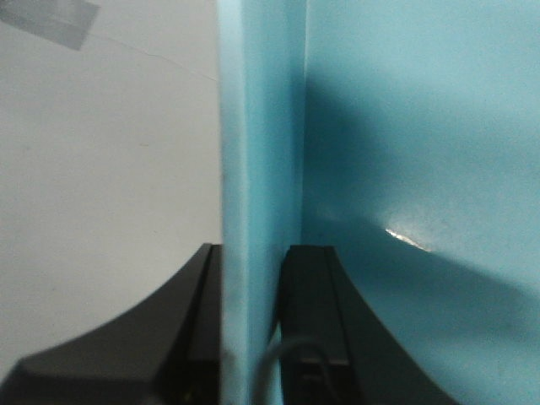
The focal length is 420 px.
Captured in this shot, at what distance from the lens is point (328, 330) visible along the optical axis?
0.075m

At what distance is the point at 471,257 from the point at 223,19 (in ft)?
0.391

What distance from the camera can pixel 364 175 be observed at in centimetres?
14.9

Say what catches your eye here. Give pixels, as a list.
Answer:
- table (102, 186)

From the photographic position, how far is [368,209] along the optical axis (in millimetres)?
149

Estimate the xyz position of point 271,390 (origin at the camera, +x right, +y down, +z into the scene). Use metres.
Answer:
(0.002, 0.044, 0.088)

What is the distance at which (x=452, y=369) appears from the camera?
0.148m

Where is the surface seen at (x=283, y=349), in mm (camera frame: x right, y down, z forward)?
(4, 30, 75)

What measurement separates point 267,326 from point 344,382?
2.3 centimetres

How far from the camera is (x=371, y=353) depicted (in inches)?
2.71

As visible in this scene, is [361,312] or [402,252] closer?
[361,312]

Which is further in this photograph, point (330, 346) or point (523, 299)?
point (523, 299)

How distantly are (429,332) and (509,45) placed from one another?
102 mm

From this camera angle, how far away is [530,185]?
5.51 inches

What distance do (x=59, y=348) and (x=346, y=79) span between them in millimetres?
121

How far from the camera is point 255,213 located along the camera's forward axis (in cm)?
8.0

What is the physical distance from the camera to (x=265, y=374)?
85 millimetres
